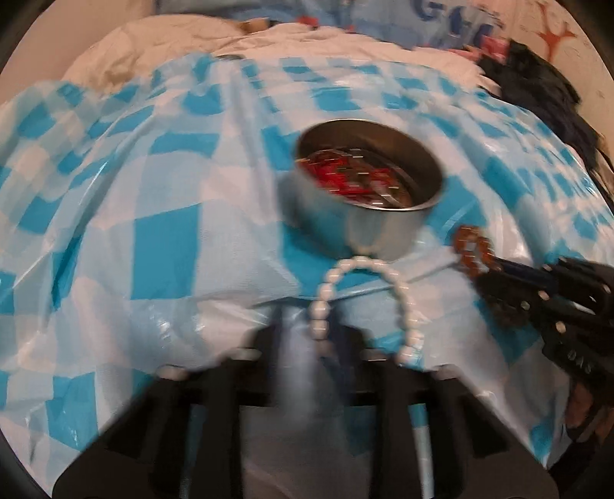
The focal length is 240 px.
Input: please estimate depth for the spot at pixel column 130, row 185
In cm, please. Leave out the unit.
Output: 13.8
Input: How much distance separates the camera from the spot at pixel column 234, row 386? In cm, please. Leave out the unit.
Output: 6.4
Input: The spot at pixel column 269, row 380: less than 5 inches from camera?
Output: yep
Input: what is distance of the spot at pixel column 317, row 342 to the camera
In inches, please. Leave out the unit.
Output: 4.4
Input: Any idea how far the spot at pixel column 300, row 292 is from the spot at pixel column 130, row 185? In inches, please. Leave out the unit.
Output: 5.9
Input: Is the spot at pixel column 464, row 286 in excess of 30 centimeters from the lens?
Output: nope
